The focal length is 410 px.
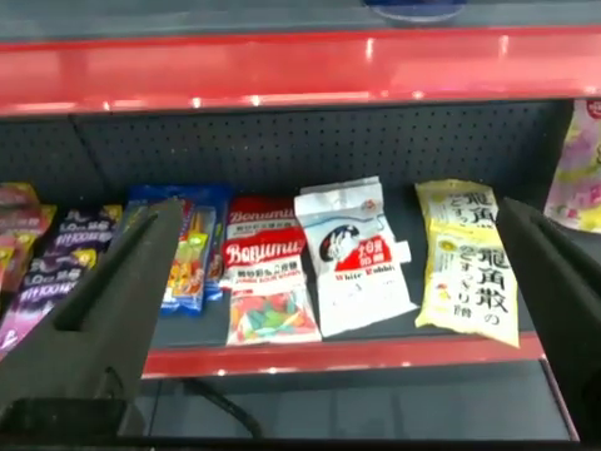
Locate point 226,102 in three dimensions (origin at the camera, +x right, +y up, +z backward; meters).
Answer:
(-0.046, 0.076, -0.257)

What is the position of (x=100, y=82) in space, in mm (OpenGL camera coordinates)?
(-120, 86, -250)

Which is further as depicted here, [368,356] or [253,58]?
[368,356]

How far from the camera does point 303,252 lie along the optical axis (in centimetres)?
61.4

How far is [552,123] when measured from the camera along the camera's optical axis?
649 millimetres

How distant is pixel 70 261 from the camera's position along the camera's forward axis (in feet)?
2.10

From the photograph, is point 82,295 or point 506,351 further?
point 506,351

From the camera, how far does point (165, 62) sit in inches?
9.67

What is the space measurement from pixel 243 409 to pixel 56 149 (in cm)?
60.9

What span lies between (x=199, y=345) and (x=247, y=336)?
0.213 feet

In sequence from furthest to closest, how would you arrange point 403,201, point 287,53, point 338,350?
point 403,201, point 338,350, point 287,53

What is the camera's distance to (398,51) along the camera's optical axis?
246 mm

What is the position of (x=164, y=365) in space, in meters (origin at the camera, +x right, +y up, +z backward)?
(-0.184, -0.190, -0.562)

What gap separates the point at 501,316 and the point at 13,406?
58.6 cm

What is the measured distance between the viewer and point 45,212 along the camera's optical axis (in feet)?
2.33

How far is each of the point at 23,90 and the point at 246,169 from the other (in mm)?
455

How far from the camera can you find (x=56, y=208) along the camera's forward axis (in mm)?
720

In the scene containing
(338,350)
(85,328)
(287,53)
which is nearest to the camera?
(85,328)

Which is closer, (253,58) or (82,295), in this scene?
(82,295)

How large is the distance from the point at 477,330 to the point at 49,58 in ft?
1.75

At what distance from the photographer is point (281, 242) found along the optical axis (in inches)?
23.94

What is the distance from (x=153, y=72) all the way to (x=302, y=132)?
0.42 m

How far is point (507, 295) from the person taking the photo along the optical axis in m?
0.57
